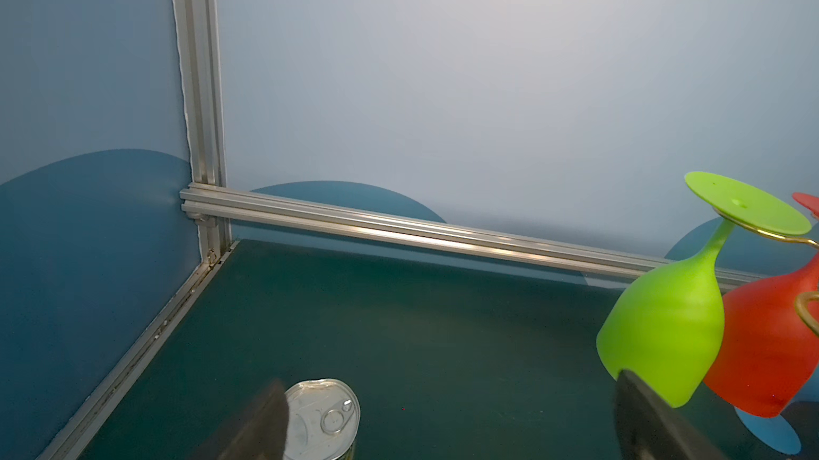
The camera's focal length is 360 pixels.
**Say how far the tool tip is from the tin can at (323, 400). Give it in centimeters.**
I estimate 28.2 cm.

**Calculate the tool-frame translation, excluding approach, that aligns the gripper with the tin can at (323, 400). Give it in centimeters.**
Move 10.9 cm left and 21.4 cm down.

